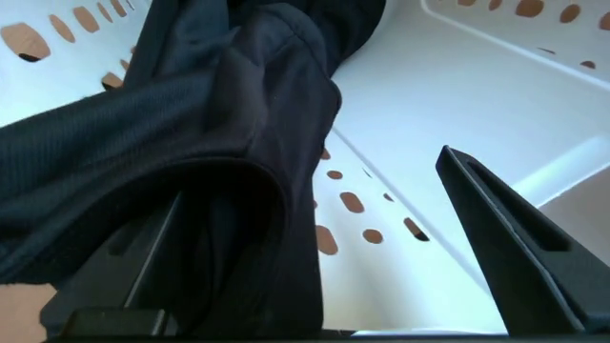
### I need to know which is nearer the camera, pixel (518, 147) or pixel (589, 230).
pixel (518, 147)

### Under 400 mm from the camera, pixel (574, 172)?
Yes.

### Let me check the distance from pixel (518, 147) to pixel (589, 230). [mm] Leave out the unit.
419

